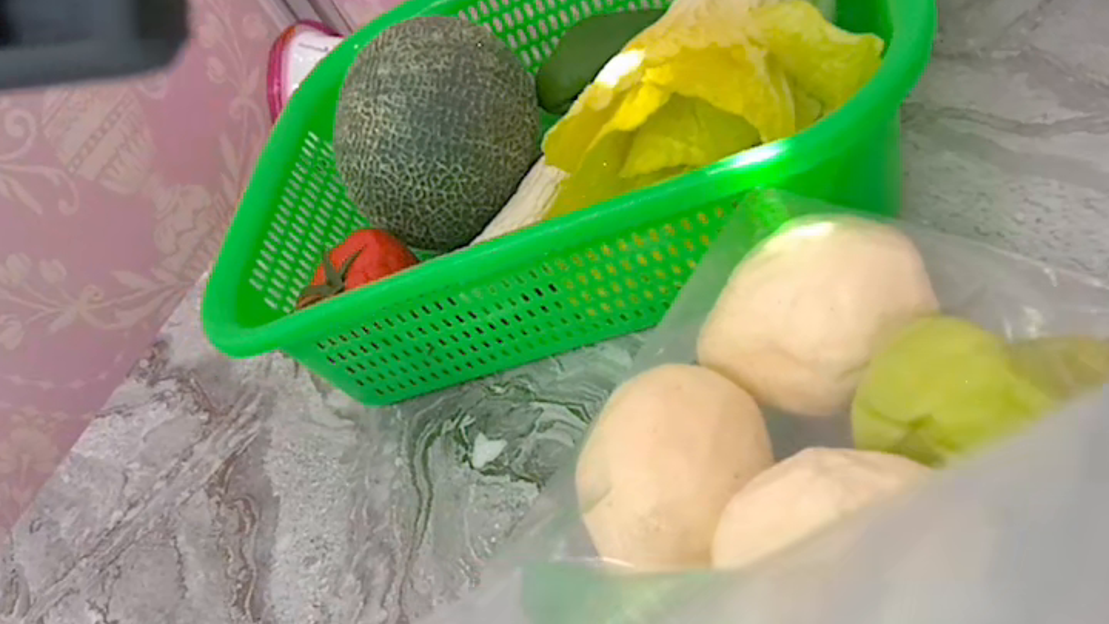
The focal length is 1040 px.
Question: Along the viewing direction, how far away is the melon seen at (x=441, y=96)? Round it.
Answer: The melon seen at (x=441, y=96) sits about 54 cm away.

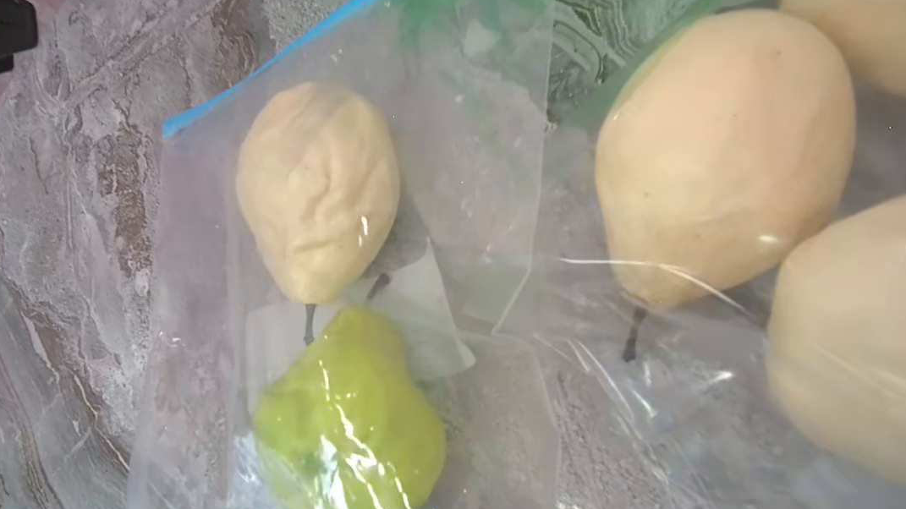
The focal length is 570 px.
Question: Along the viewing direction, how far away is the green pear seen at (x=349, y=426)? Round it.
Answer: The green pear seen at (x=349, y=426) sits about 20 cm away.

